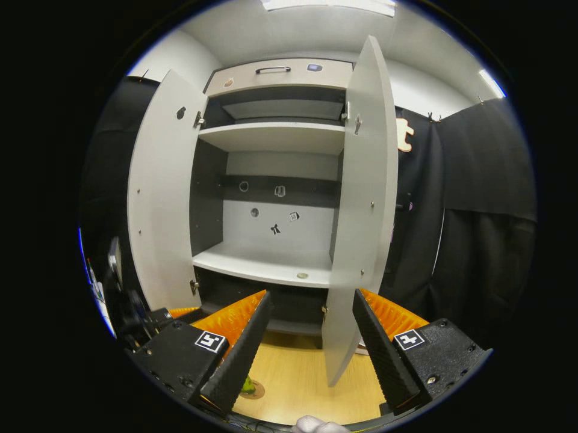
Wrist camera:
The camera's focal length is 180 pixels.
> how much farther is the point at (439, 165) compared to the point at (312, 345)
1: 0.215 m 2: 0.362 m
2
> Is the point at (205, 304) or the point at (444, 261) the nearer one?
1: the point at (205, 304) 2: the point at (444, 261)
1
> Could you check if the point at (225, 327) is closer to the camera than 0.2 m?
1: No 2: Yes
2
> Quick check: how far is the point at (312, 345) from the point at (439, 165)?
1: 8.626 m 2: 4.723 m 3: 2.587 m 4: 1.416 m
4
